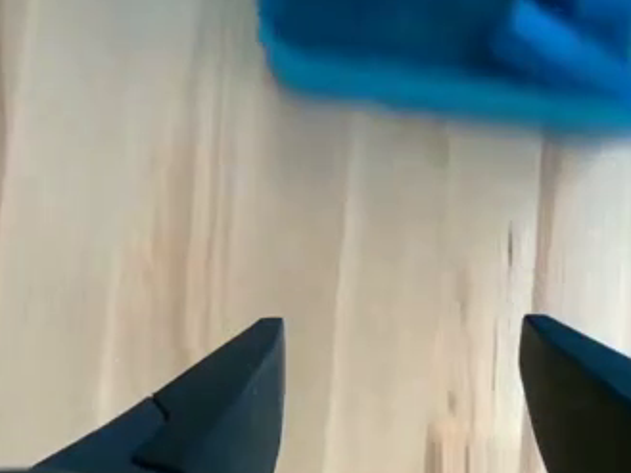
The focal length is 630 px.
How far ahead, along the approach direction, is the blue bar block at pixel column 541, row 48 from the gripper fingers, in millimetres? 176 millimetres
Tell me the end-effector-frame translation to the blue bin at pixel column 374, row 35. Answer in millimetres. 1 millimetre to the left, 42 millimetres up, 189 millimetres forward
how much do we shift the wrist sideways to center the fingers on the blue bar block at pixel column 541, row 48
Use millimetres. 69 millimetres to the right
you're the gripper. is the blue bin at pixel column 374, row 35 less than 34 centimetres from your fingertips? yes
